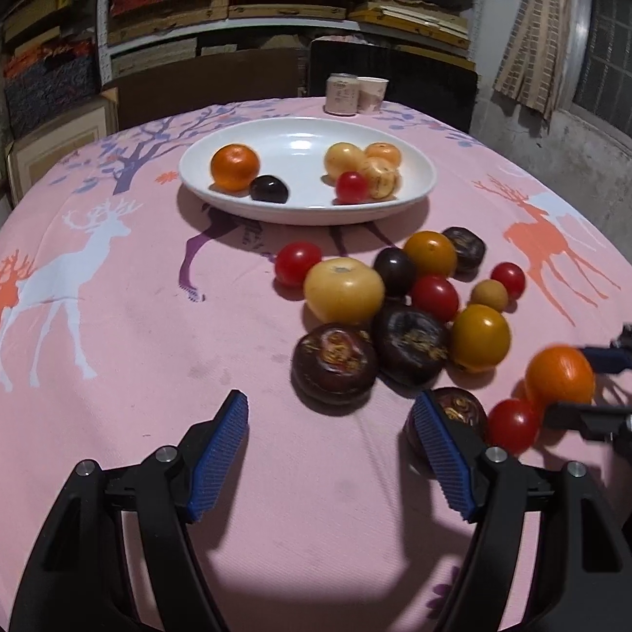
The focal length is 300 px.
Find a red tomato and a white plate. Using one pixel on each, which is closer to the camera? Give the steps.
Red tomato: at (295, 257), depth: about 17.4 cm
White plate: at (290, 146), depth: about 32.8 cm
Compare the depths: 17.4 < 32.8
Closer: red tomato
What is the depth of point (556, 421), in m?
0.113
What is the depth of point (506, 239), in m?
0.255
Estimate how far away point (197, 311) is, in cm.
17.0
